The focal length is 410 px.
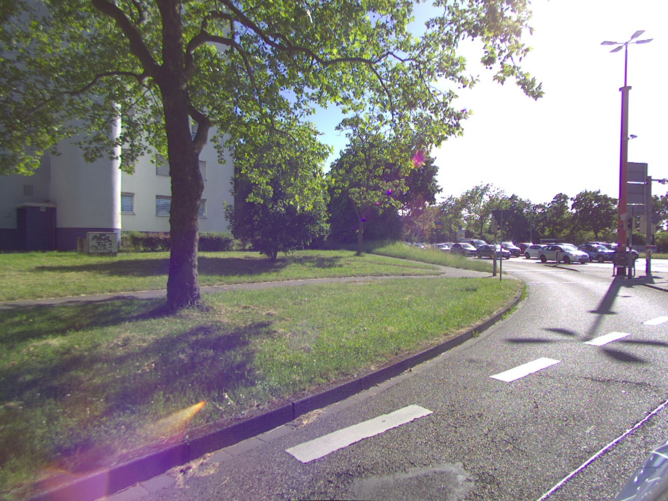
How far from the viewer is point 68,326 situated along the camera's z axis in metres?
6.70

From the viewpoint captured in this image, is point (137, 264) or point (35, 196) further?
point (35, 196)

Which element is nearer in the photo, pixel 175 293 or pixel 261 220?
pixel 175 293

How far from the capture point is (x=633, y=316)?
9092mm

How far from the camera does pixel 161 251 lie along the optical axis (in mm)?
23267

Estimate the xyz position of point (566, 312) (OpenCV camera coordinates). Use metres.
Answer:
(5.41, 1.38, 9.69)

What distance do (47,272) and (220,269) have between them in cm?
582

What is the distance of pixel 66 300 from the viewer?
9832mm

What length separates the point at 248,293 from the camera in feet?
35.4

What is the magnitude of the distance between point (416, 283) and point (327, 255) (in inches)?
470

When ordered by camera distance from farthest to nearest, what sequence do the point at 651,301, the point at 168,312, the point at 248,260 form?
the point at 248,260 → the point at 651,301 → the point at 168,312

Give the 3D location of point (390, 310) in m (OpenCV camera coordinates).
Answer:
(1.14, 1.16, 8.31)

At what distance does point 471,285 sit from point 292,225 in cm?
908

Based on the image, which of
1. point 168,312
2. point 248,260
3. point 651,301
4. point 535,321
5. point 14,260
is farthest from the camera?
point 248,260

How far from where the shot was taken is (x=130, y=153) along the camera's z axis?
14180 millimetres

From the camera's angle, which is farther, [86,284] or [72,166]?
[72,166]

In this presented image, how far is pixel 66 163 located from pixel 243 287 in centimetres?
1520

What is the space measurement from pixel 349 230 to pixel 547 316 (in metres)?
32.6

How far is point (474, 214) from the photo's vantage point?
236 ft

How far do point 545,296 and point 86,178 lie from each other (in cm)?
2199

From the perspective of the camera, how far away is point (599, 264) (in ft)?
99.7

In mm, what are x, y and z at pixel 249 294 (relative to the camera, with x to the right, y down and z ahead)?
(-2180, 1094, 10669)

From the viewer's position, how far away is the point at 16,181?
22873mm
